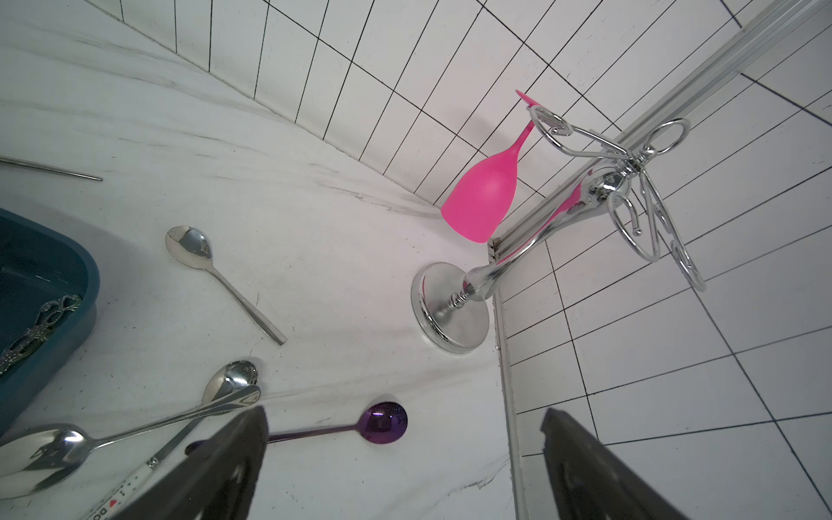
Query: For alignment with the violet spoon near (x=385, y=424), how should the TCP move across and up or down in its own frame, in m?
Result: left by 0.022 metres; down by 0.205 metres
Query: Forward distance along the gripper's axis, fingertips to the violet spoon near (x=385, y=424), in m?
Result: 0.148 metres
